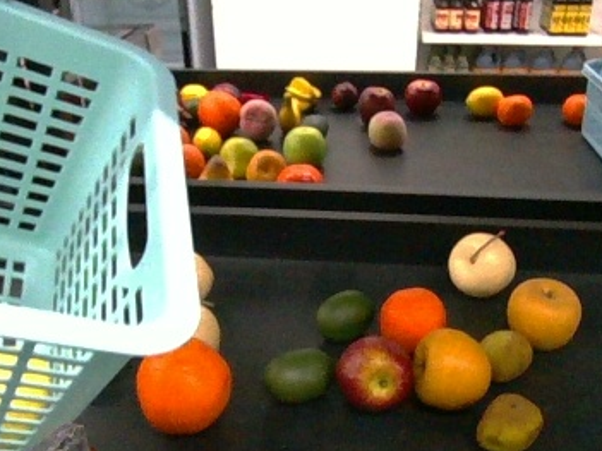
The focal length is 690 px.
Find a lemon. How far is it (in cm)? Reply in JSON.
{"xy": [482, 100], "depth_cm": 167.3}
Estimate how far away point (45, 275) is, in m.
0.588
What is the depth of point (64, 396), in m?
0.396
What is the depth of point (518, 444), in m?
0.667
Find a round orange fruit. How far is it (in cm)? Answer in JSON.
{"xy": [451, 367], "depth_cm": 71.4}
